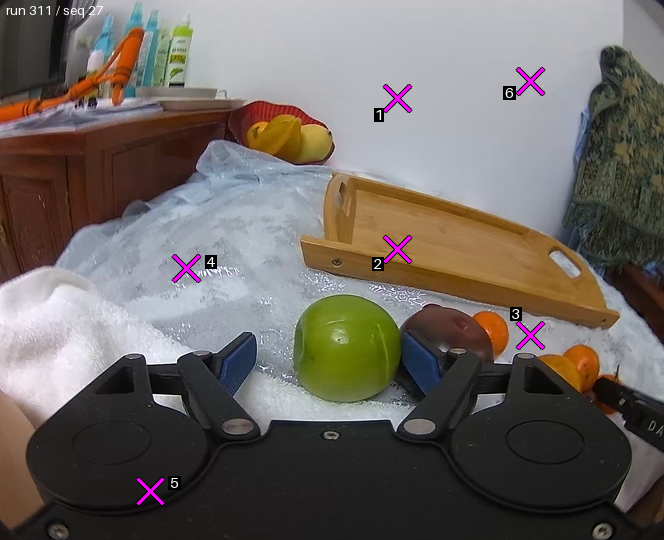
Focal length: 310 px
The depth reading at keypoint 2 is 12 inches.
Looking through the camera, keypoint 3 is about 9 inches away.
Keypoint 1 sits 26 inches from the camera.
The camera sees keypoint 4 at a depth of 9 inches.
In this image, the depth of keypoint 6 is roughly 23 inches.
